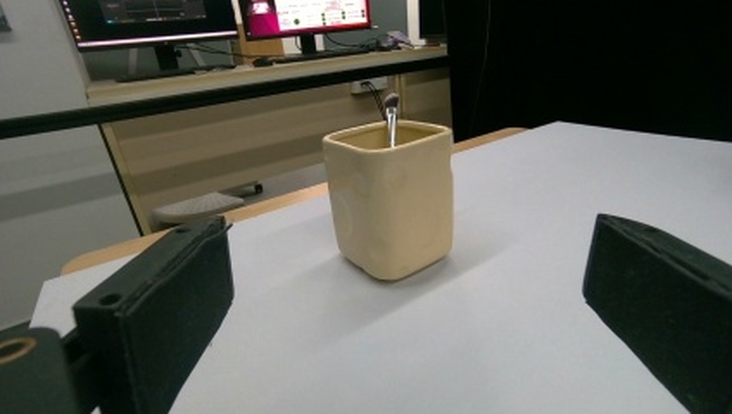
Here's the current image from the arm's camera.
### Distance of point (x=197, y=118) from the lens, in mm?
about 1323 millimeters

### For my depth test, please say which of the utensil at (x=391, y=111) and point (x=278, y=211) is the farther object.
point (x=278, y=211)

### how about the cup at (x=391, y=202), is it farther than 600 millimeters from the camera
no

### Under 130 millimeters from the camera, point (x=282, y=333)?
no

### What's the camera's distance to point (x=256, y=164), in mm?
about 1501 millimeters

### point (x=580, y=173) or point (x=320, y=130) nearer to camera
point (x=580, y=173)

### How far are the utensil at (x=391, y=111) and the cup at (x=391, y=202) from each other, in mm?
about 103 millimeters

